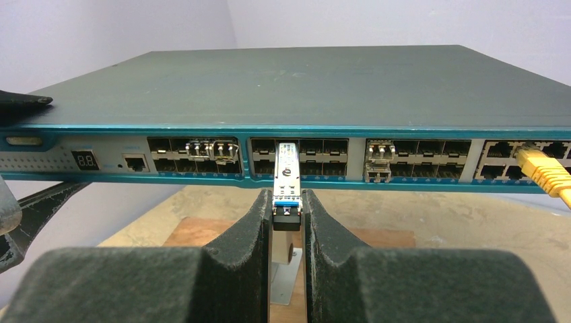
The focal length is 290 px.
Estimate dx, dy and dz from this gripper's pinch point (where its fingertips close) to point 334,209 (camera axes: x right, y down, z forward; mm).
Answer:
(86, 58, 412)

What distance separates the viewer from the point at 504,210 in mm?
485

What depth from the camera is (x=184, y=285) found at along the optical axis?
0.125ft

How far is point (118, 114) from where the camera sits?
195mm

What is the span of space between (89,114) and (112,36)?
454 mm

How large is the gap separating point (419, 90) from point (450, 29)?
33.4cm

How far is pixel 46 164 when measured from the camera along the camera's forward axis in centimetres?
19.9

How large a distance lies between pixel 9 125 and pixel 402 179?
0.820 feet

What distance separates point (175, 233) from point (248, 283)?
540 mm

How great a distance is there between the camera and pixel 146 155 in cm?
18.8

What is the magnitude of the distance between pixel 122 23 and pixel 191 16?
15.6cm

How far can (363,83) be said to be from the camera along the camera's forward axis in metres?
0.240

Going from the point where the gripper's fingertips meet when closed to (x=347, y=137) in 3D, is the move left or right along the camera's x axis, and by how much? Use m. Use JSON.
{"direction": "right", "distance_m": 0.034}

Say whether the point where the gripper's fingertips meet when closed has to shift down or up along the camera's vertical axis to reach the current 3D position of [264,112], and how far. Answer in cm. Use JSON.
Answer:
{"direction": "up", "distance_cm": 6.0}

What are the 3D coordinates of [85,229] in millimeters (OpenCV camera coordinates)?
(-413, 129, 583)

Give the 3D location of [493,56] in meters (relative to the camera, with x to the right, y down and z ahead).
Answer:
(0.313, -0.169, 0.445)

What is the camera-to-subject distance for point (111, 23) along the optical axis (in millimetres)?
541

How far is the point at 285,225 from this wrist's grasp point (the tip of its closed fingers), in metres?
0.017

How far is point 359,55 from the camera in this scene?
347mm

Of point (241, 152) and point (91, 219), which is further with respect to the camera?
point (91, 219)

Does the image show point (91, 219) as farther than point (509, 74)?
Yes

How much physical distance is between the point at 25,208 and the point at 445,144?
0.237 metres

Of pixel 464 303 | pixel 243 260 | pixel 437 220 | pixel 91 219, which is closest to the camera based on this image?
pixel 464 303

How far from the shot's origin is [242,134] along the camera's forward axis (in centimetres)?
17.0

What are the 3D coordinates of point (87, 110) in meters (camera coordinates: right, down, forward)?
(-0.143, -0.039, 0.204)

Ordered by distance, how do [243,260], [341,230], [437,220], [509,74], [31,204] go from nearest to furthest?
[243,260]
[341,230]
[31,204]
[509,74]
[437,220]

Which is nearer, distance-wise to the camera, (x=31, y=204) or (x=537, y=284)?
(x=537, y=284)
